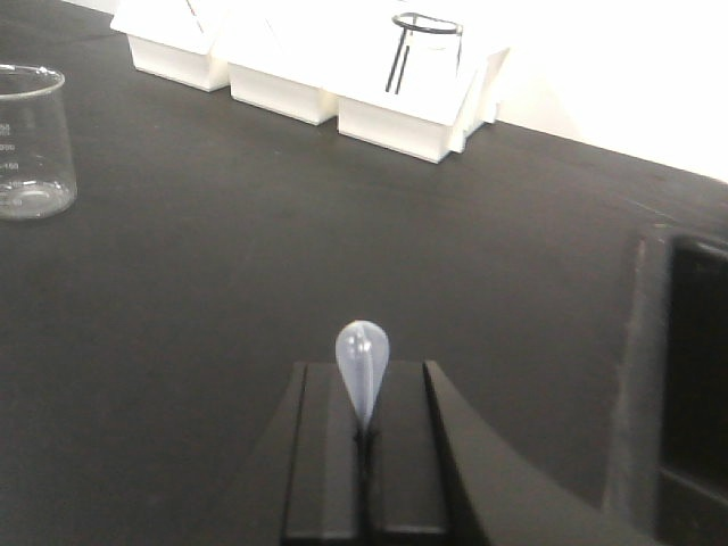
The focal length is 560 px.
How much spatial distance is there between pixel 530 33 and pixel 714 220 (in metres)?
0.32

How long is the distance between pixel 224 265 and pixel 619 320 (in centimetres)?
29.9

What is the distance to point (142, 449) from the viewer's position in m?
0.28

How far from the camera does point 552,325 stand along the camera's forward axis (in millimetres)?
406

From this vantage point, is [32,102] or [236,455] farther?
[32,102]

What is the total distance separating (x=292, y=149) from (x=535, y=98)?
350 mm

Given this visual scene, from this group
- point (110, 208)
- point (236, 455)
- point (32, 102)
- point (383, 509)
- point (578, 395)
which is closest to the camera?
point (383, 509)

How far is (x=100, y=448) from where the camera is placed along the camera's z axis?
0.28 metres

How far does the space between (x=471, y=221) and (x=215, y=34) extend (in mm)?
390

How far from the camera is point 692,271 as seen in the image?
1.761 ft

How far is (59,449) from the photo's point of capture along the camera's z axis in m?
0.28

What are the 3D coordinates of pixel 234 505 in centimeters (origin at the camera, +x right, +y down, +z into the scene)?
(-1.7, 3.3, 7.4)

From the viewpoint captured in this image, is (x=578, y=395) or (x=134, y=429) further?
(x=578, y=395)

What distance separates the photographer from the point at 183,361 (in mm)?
335

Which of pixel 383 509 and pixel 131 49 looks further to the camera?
pixel 131 49

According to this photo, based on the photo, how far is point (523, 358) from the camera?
0.37 metres

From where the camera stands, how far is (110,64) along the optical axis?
2.478 feet

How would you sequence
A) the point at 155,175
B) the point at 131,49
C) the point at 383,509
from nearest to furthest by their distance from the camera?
1. the point at 383,509
2. the point at 155,175
3. the point at 131,49

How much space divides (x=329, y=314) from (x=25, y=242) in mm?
231

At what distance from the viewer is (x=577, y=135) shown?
0.75m

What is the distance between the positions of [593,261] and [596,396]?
0.17 m

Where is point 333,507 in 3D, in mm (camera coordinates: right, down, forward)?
(-4, 34, 77)

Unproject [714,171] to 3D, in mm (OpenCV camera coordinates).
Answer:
(431, -103, 694)
